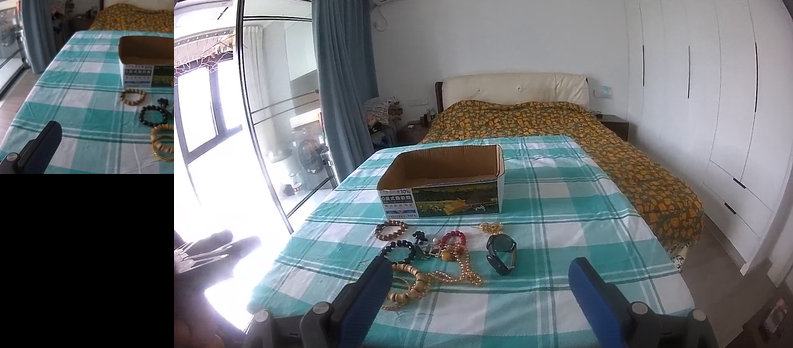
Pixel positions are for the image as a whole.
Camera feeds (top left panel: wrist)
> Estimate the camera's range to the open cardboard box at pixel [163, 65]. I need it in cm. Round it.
40 cm
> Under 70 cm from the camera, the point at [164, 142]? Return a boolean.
True
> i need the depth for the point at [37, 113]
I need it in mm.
416 mm
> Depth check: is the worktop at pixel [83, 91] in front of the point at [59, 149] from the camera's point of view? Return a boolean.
False
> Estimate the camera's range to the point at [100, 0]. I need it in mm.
2350 mm
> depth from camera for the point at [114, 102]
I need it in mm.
426 mm
